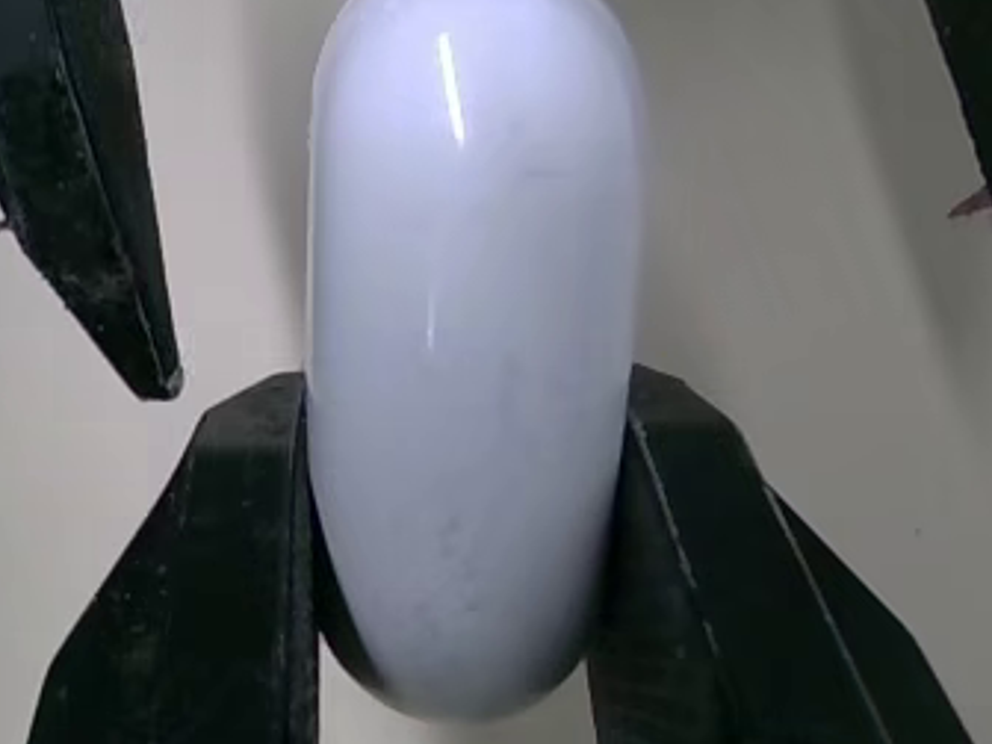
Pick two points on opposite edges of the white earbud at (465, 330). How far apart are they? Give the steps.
Actual span: about 2.0 cm
Edge pixels: (311, 326), (632, 335)
Span in the image = sqrt((632 - 311)^2 + (335 - 326)^2) = 321 px
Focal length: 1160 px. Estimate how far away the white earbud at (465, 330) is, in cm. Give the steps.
Distance = focal length * actual span / span in the image = 1160 * 2.0 / 321 = 7.2 cm
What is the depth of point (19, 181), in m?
0.081
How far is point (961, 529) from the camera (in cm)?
13.8
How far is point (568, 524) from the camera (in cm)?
7.1
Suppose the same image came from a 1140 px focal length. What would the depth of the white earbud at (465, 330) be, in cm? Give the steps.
Distance = focal length * actual span / span in the image = 1140 * 2.0 / 321 = 7.1 cm
